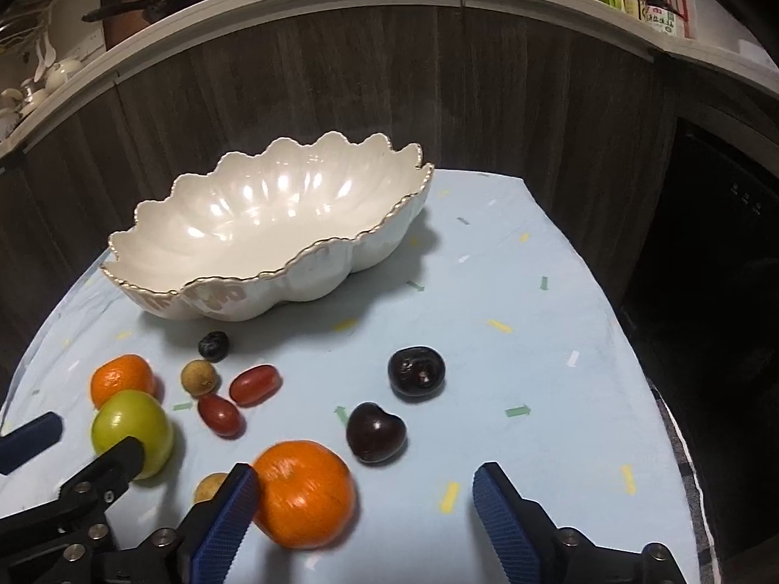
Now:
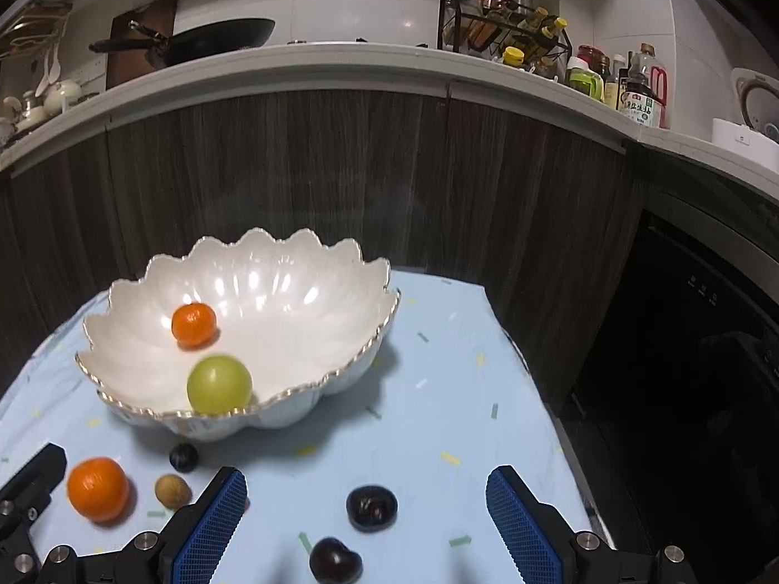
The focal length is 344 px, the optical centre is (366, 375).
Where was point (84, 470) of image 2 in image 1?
[108, 367]
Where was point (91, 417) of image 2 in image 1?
[120, 332]
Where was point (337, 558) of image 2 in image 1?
[377, 424]
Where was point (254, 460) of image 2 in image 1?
[289, 339]
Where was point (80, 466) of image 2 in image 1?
[104, 365]
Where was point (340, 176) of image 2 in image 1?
[363, 87]
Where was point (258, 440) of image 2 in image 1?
[292, 318]
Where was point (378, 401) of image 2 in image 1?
[420, 276]
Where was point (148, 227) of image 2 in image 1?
[172, 164]
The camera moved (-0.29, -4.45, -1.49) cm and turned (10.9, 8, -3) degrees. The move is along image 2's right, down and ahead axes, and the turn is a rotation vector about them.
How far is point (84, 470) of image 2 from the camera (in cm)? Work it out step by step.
Same point in image 1: (108, 367)
Lens distortion: too large to triangulate
Depth by eye: about 15.8 cm
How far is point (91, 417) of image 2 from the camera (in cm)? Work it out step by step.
Same point in image 1: (120, 332)
Lens distortion: too large to triangulate
Depth by eye: about 22.9 cm
